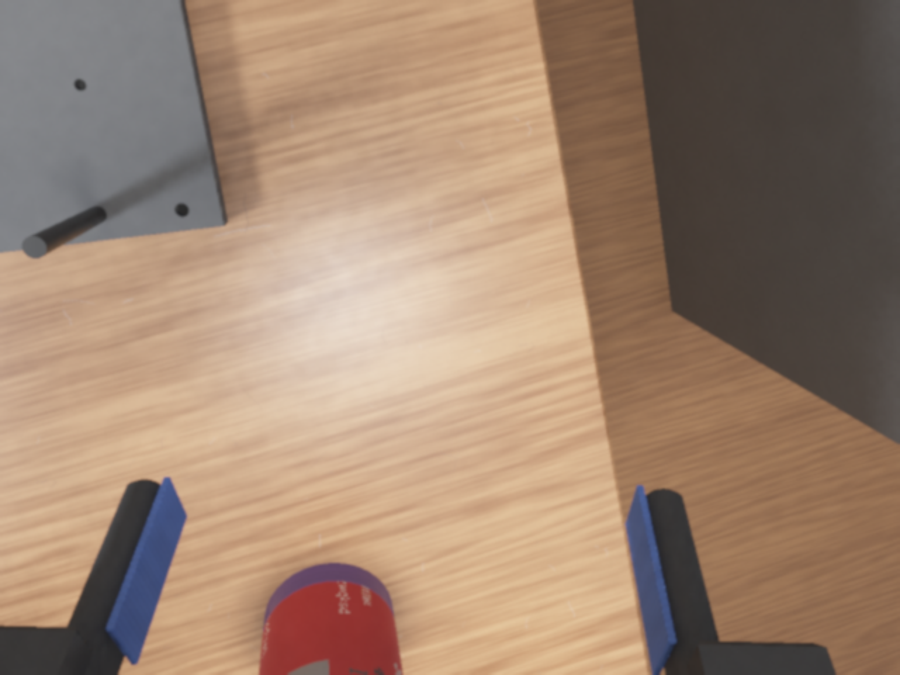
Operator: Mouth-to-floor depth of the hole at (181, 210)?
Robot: 0.006 meters
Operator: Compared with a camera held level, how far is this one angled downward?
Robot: 69°
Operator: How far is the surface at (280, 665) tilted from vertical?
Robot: 0°
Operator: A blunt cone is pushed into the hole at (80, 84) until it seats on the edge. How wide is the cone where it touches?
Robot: 0.004 meters
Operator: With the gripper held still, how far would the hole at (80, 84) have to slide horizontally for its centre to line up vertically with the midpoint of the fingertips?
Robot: 0.121 meters
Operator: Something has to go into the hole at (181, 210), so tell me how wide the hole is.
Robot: 0.006 meters
